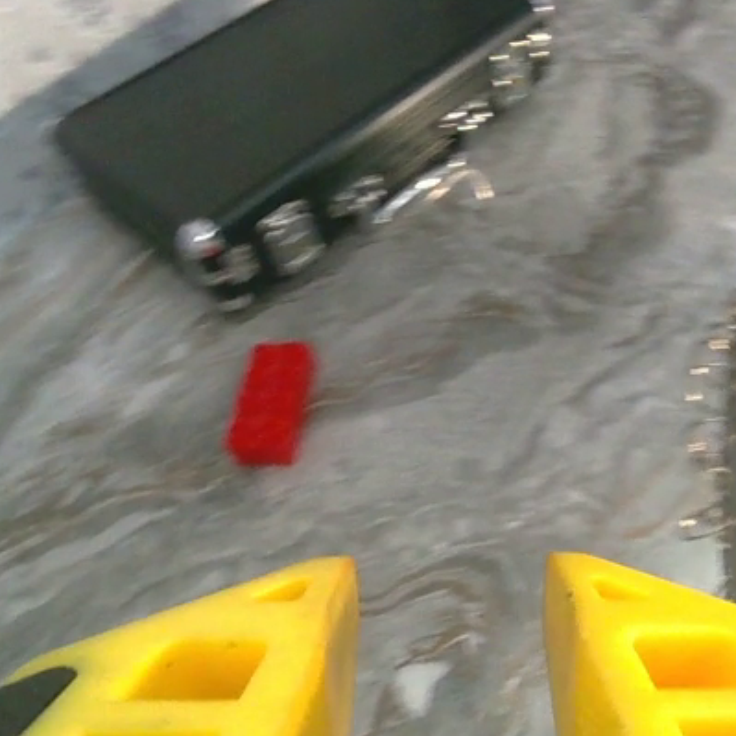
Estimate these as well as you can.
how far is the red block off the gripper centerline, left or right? Left: 0.086m.
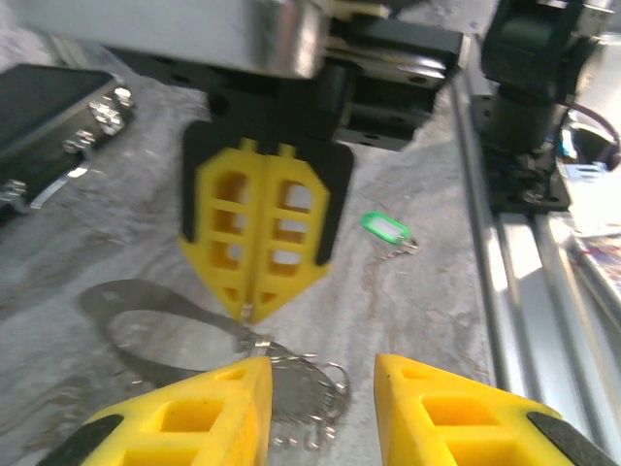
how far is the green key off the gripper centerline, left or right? Right: 0.061m.
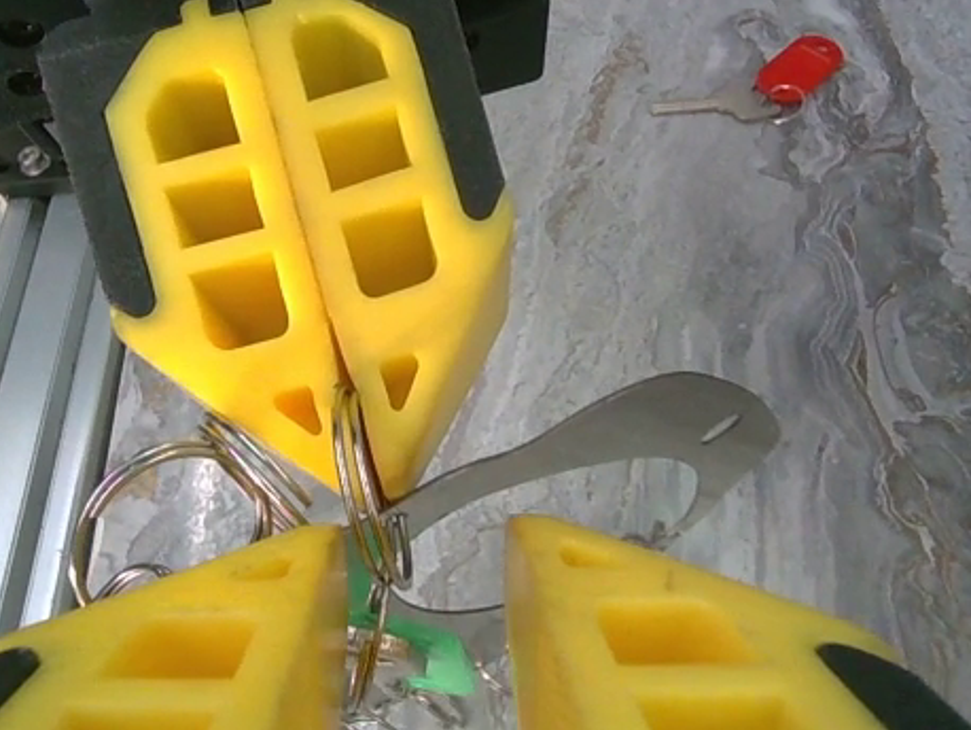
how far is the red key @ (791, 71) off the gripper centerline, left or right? Right: 0.159m.
